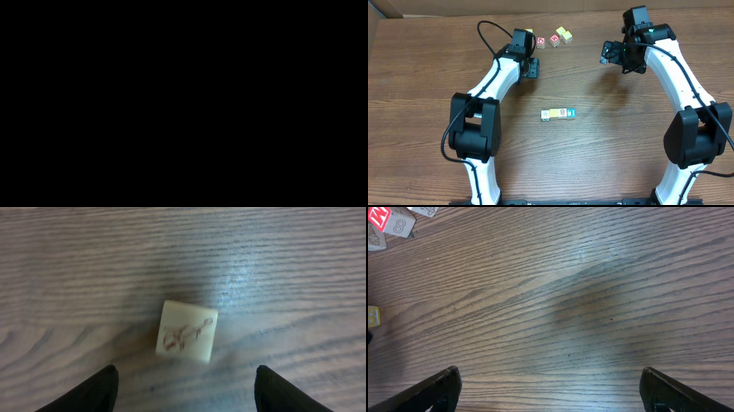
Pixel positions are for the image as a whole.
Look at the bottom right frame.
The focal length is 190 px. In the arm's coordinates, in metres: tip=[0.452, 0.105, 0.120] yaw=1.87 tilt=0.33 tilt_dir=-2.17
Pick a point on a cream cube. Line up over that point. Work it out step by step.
Cream cube: pixel (399, 226)
Spot straight below the gripper: (572, 321)
Gap right in the image ≈ -0.230 m
Gap up in the image ≈ 0.115 m
Image right, in the arm's axes = (cos(yaw), sin(yaw)) = (cos(1.87), sin(1.87)) = (-0.295, 0.956)
Image up, in the arm's axes = (-sin(yaw), cos(yaw)) = (-0.956, -0.295)
Move = gap right × image right + gap up × image up = -0.230 × (-0.295, 0.956) + 0.115 × (-0.956, -0.295) = (-0.042, -0.254) m
Goal = tip + move = (0.452, 0.105) + (-0.042, -0.254) = (0.410, -0.149) m
Distance to move = √((-0.042)² + (-0.254)²) = 0.257 m
Already lined up (within 0.02 m)? 0.257 ≥ 0.02, so no
